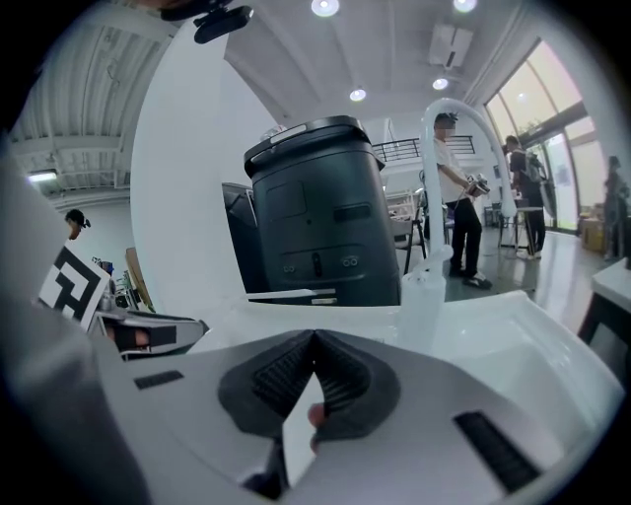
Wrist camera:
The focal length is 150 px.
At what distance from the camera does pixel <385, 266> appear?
0.482m
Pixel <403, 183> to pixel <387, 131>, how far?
1.927m
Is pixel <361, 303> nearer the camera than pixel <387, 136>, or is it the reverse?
pixel <361, 303>
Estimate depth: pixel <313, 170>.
0.462m
